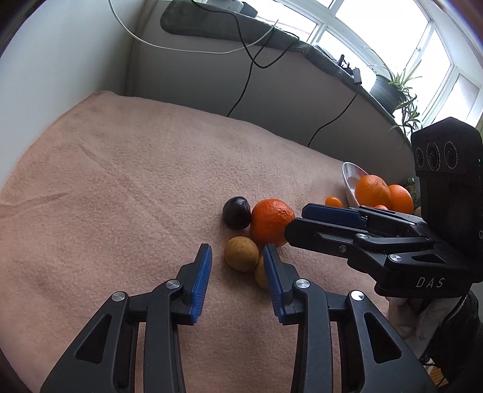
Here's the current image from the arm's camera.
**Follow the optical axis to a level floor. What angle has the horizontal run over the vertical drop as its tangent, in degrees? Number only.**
47

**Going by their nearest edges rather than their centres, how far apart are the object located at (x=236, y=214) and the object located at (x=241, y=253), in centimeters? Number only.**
1.9

